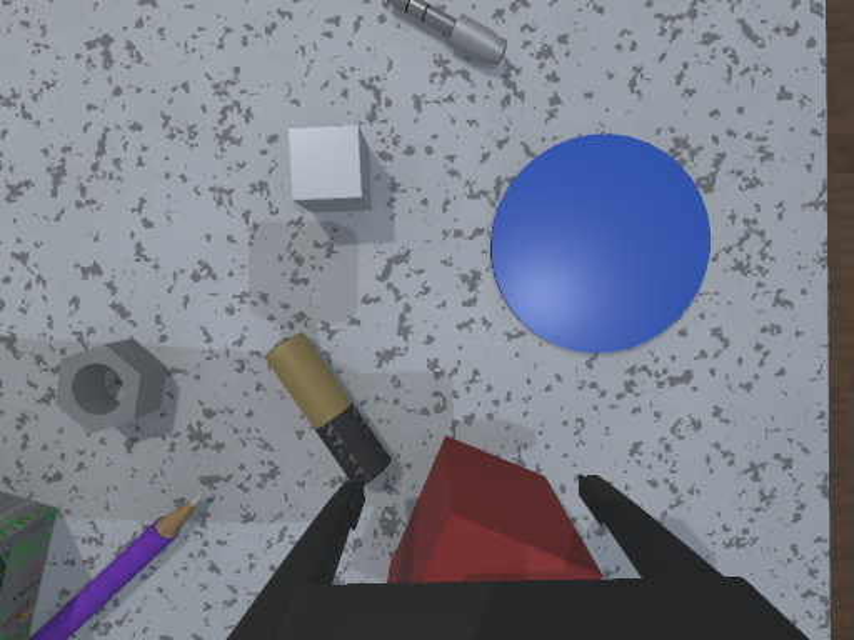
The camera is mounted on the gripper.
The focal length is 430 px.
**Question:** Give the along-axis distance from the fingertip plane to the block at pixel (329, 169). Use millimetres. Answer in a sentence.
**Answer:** Projected onto the approach axis, the distance from the fingertips to the block at pixel (329, 169) comes to 18mm.

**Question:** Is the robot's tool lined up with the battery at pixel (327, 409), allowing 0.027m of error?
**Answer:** no

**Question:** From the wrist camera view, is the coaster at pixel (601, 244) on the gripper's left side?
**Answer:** no

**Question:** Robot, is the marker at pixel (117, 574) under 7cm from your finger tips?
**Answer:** no

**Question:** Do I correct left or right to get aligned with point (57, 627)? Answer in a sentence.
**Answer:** In this image, point (57, 627) sits on the gripper's left.

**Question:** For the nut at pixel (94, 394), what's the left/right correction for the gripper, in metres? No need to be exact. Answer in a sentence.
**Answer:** In the left-right direction, the nut at pixel (94, 394) is displaced from the claw by 0.16m to the left.

